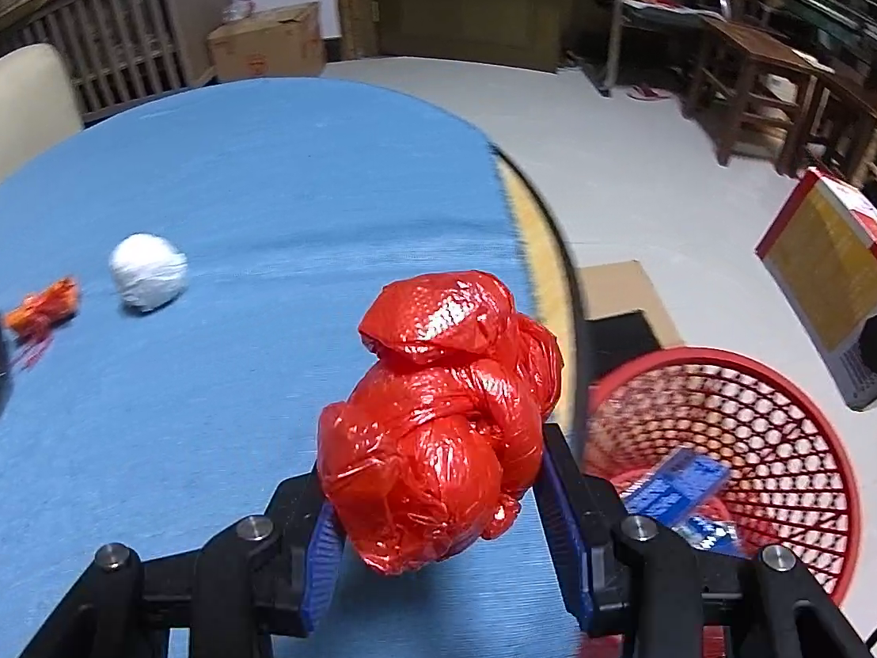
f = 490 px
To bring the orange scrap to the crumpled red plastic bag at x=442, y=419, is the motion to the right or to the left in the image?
right

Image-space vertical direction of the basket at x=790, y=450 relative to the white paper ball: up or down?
down

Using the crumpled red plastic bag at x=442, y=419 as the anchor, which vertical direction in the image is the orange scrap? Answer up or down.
up

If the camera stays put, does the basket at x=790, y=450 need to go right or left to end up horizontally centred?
left

